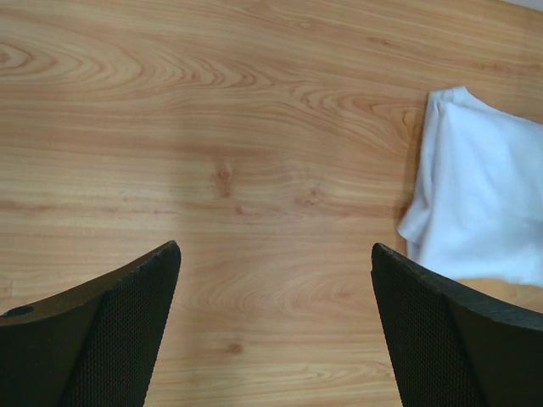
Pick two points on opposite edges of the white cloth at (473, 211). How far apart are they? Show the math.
Real size: about 19.8 cm
Edges: (468, 277), (483, 104)
Size in pixels = sqrt((483 - 468)^2 + (277 - 104)^2) = 174 px
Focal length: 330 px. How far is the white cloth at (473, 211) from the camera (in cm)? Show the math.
Distance = focal length * real size / size in pixels = 330 * 19.8 / 174 = 37.6 cm
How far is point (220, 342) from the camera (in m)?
0.330
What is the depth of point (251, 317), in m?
0.336
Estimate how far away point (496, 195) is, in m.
0.367
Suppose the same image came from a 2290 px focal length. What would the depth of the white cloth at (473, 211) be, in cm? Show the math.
Distance = focal length * real size / size in pixels = 2290 * 19.8 / 174 = 260.6 cm
